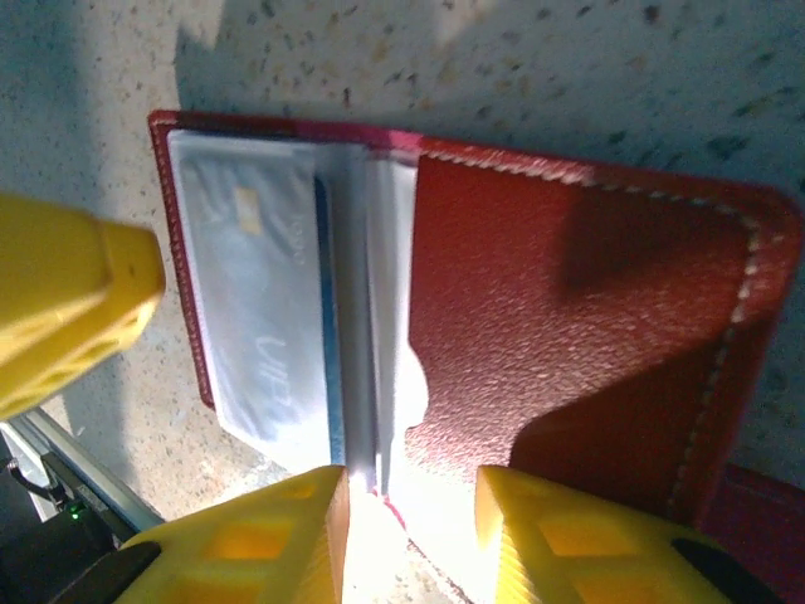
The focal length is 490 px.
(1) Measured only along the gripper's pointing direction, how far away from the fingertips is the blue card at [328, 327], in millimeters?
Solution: 30 millimeters.
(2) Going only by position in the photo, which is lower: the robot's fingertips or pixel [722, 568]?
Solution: Pixel [722, 568].
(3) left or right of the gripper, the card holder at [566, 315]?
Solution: Right.
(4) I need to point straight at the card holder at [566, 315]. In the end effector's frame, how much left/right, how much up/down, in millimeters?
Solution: Right: 26 millimeters / up: 35 millimeters.
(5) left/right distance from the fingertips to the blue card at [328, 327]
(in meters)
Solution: Left: 0.019 meters.
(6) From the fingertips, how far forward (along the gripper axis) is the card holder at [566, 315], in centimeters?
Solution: 0.5 centimeters.
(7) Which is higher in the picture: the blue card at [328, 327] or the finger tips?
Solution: The blue card at [328, 327].
